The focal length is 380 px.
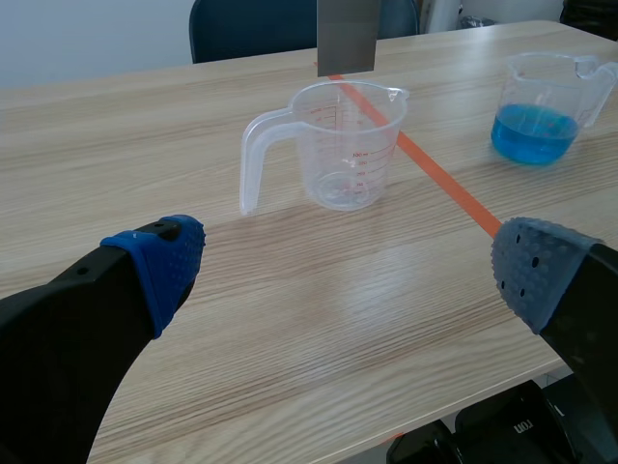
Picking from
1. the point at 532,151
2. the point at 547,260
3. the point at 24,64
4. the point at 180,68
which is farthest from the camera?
the point at 24,64

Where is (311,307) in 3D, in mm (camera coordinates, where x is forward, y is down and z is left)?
(269, 49, 1)

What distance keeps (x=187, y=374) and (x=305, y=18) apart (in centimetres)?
68.9

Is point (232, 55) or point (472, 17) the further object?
point (472, 17)

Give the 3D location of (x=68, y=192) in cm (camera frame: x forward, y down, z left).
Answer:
(36.7, -4.5, 23.8)

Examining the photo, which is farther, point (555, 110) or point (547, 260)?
point (555, 110)

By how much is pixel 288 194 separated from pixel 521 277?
0.279 m

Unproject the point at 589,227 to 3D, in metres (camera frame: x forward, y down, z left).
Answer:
(0.330, -0.010, -0.243)

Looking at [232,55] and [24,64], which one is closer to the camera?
[232,55]

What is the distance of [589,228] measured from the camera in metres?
0.329

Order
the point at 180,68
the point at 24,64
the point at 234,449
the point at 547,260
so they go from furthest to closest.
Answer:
the point at 24,64 → the point at 180,68 → the point at 234,449 → the point at 547,260

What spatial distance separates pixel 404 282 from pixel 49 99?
0.540 meters

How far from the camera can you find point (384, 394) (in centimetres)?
22.4

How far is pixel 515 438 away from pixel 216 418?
0.368 metres

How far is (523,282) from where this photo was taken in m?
0.100

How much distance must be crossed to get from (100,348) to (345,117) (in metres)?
0.316

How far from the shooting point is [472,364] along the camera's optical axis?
0.238 meters

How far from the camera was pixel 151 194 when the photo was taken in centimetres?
36.4

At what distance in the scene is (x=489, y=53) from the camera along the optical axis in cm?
64.7

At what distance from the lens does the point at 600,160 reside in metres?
0.405

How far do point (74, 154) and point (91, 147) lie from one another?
0.019m

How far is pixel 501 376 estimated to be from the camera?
232 millimetres

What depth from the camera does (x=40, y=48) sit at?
0.840 meters
